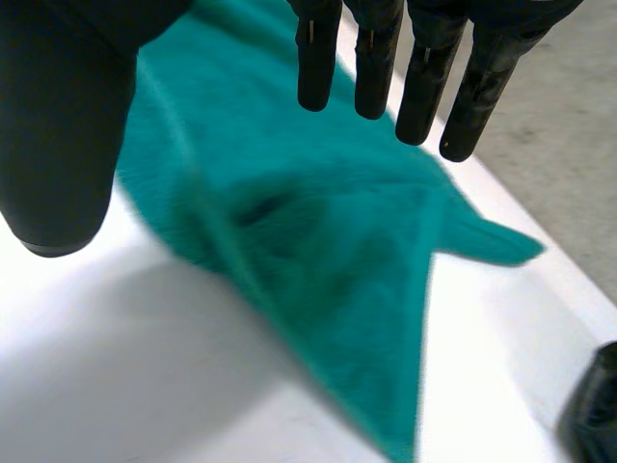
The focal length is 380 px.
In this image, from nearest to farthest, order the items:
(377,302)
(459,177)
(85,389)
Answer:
1. (85,389)
2. (377,302)
3. (459,177)

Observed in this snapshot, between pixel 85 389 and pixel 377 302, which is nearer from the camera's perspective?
pixel 85 389

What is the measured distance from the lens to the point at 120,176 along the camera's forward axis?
195 millimetres

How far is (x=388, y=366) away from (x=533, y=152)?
496mm

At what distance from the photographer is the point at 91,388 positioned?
0.435 feet

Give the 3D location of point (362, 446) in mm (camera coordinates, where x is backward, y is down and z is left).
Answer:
(-173, 100, -26)

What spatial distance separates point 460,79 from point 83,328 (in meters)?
0.632

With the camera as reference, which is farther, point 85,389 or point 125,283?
point 125,283

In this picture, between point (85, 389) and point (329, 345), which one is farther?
point (329, 345)

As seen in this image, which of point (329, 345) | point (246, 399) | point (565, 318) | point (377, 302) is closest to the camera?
point (246, 399)

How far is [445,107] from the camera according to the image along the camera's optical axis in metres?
0.625

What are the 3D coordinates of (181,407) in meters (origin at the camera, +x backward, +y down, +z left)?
(-0.143, 0.068, 0.047)

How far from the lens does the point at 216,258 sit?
0.193 m

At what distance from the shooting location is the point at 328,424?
0.171m

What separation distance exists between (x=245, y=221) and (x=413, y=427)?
0.143 metres

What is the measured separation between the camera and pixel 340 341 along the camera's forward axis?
0.203 m

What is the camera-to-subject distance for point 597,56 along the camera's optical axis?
1.622ft

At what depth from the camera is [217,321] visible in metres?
0.173

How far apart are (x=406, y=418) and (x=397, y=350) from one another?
0.037 m

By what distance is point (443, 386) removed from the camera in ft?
0.746

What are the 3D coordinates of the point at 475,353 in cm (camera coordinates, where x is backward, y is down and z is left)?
(-26.4, 8.8, -11.9)

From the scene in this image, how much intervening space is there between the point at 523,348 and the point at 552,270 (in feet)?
0.736

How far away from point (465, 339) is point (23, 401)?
253 millimetres
